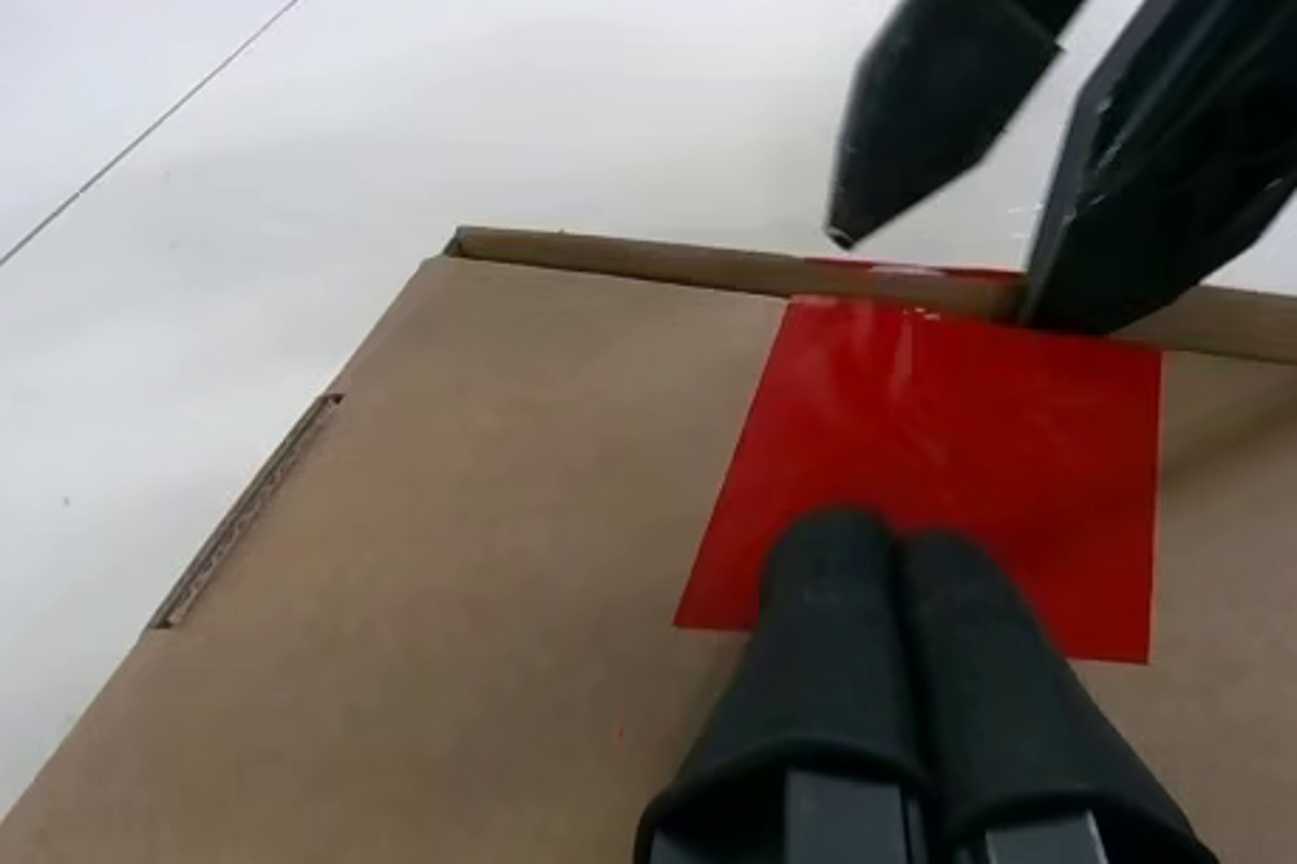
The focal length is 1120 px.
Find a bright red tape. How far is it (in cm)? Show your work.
Position in the image: (1009, 437)
Opposite edges: (733, 461), (1153, 494)
Size in pixels = √((1153 − 733)² + (494 − 461)²) = 421 px
Real size ≈ 4.4 cm
Distance = focal length × real size ÷ size in pixels = 1120 × 4.4 ÷ 421 = 11.7 cm
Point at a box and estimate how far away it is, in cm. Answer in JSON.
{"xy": [335, 814], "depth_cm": 9.8}
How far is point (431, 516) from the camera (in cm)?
12.2
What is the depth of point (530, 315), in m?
0.141
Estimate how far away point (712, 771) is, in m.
0.063
